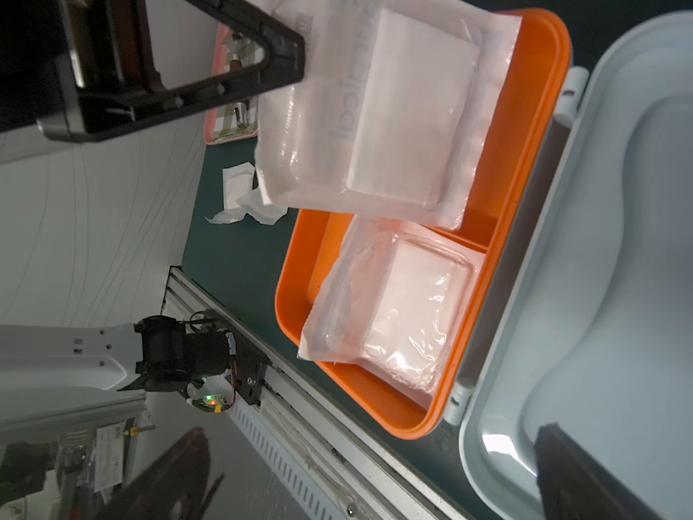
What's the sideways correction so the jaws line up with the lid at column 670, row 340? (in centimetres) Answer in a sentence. The side offset from the fingertips to the lid at column 670, row 340 works out to 13.7 centimetres to the right.
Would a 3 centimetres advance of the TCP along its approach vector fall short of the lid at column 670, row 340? Yes
